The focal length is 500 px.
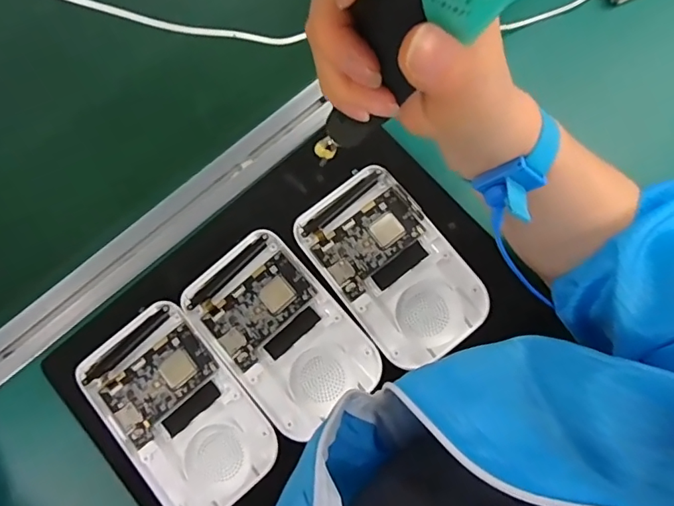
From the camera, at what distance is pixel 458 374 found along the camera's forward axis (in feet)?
1.015

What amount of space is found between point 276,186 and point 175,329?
0.145m

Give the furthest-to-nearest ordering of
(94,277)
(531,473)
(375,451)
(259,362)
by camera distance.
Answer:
1. (94,277)
2. (259,362)
3. (375,451)
4. (531,473)

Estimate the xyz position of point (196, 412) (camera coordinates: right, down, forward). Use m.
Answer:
(-0.109, 0.124, 0.391)

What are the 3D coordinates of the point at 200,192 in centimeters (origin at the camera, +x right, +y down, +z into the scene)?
(-12.9, -5.6, 47.2)

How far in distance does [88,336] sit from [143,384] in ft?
0.199

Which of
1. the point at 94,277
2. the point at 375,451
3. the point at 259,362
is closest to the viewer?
the point at 375,451

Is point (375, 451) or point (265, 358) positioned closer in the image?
point (375, 451)

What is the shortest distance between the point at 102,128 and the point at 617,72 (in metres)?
0.621

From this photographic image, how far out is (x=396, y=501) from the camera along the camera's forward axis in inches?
11.18

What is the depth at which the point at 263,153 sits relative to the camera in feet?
1.519

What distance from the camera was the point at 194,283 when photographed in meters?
0.402

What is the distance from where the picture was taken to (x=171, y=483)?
1.231 feet

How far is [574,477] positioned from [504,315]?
166 mm

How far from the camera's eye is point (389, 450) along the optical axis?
0.321 metres

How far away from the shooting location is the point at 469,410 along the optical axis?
0.275 m

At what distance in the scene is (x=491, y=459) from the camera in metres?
0.242

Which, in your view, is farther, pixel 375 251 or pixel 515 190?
pixel 375 251

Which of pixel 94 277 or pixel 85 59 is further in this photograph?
pixel 85 59

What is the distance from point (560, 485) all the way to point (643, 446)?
40mm

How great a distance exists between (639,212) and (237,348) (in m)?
0.304

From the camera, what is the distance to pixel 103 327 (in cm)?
40.6

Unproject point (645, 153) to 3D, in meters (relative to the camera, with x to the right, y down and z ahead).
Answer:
(0.363, -0.117, 0.590)
